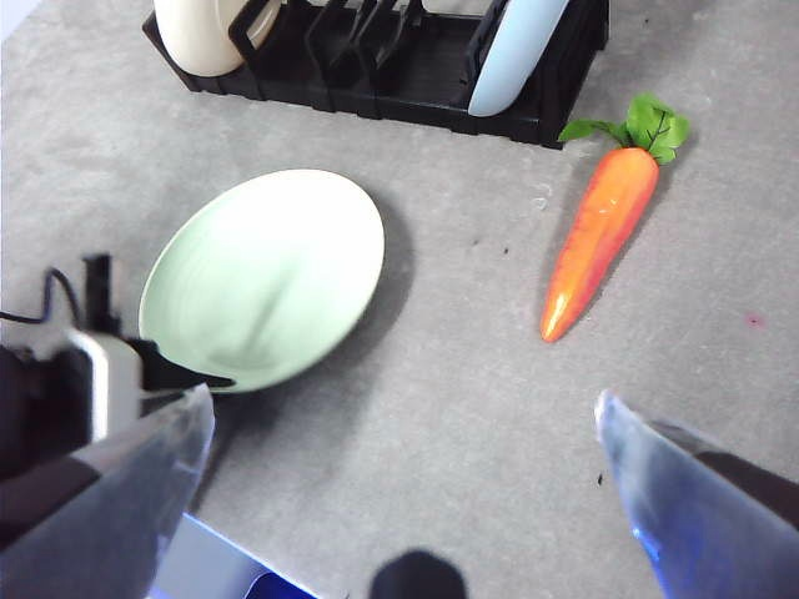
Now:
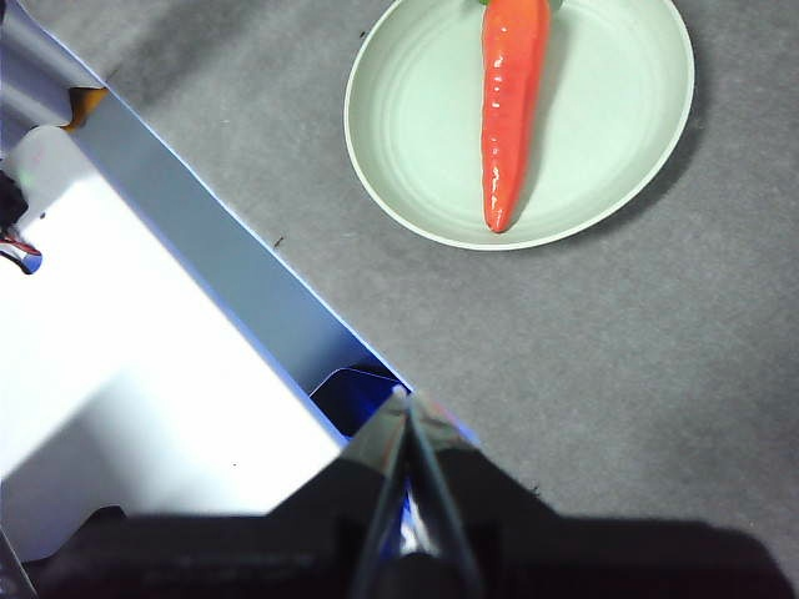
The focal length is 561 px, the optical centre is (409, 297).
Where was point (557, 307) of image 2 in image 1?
[338, 432]
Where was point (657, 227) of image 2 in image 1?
[395, 348]
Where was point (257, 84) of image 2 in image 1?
hidden
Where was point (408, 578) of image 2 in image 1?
on the gripper
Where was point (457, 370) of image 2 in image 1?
[270, 511]
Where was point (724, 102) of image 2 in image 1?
[420, 249]
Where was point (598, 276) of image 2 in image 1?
[363, 397]
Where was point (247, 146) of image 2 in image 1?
hidden
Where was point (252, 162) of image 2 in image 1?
hidden
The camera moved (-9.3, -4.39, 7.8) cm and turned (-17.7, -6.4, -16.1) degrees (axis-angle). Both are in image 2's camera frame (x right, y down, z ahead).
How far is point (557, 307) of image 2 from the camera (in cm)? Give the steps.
Match in image 1: (338, 432)
Lens distortion: small
With the camera's turn undone = (338, 432) rotated by (17.7, 6.4, 16.1) degrees = (392, 242)
Disparity in x = 392 - 557 = -165 px
Pixels from centre = 392 - 409 = -17 px
Depth = (focal length * move right - pixels from centre * move ahead) / disparity = (561 * (-9.3) - (-17) * 7.8) / (-165) = (-5217.3 - (-132.6)) / (-165) = -5084.7 / (-165) = 30.8 cm
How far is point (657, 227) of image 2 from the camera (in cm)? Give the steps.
Match in image 1: (395, 348)
Lens distortion: small
With the camera's turn undone = (395, 348) rotated by (17.7, 6.4, 16.1) degrees = (469, 178)
Disparity in x = 469 - 657 = -188 px
Pixels from centre = 469 - 409 = 60 px
Depth = (focal length * move right - pixels from centre * move ahead) / disparity = (561 * (-9.3) - 60 * 7.8) / (-188) = (-5217.3 - 468) / (-188) = -5685.3 / (-188) = 30.2 cm
